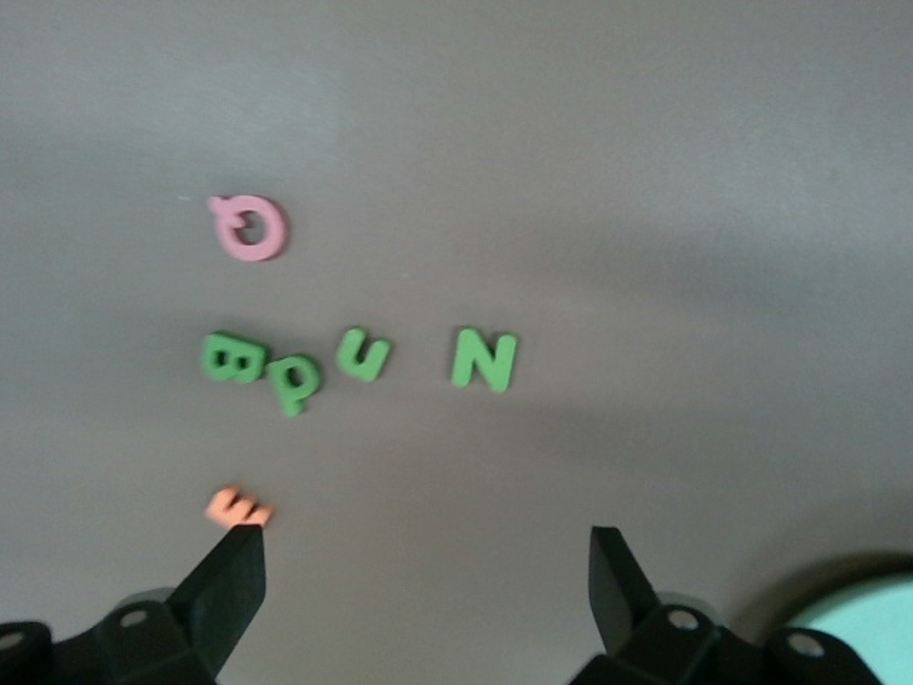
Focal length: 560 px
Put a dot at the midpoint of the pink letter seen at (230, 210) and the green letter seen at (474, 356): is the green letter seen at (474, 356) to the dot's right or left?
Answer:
right
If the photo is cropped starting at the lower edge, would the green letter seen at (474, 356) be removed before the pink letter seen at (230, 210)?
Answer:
yes
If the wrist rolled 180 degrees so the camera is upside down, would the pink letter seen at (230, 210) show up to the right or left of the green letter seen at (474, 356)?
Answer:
right
